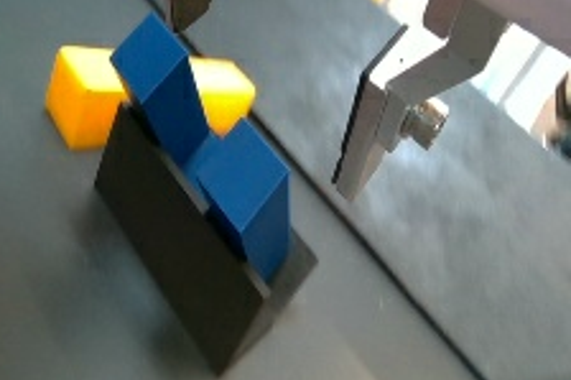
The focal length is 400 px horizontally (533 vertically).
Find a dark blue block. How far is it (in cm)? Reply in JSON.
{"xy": [154, 70], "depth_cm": 19.8}
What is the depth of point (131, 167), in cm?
23.0
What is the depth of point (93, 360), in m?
0.179
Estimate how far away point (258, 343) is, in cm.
24.0
